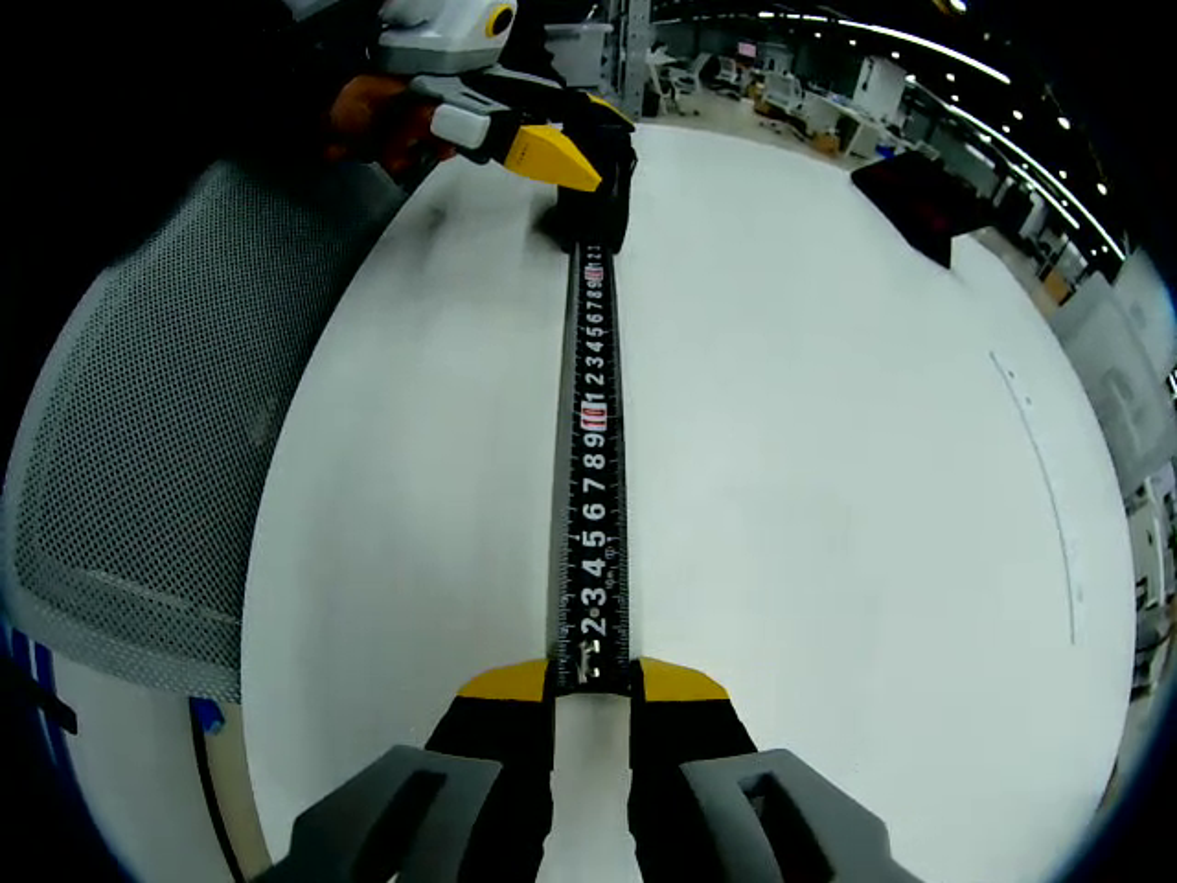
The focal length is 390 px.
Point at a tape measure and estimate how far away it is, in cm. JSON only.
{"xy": [591, 653], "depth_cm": 10.9}
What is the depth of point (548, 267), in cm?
21.0
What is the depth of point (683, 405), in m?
0.171
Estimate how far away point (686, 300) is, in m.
0.201
